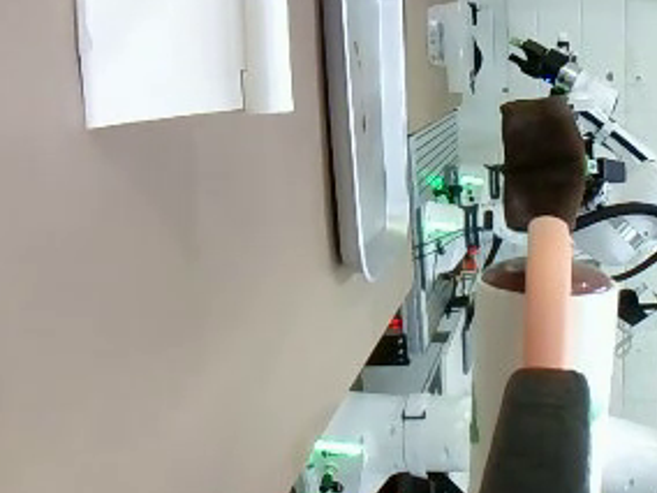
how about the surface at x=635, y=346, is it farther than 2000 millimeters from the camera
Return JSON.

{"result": true}

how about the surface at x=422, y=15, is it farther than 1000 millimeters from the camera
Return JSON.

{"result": true}

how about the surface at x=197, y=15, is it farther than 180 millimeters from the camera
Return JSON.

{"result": true}

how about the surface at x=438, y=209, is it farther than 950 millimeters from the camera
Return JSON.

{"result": true}

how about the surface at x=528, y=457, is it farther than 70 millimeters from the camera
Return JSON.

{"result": true}

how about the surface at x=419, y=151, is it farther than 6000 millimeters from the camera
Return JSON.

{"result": false}

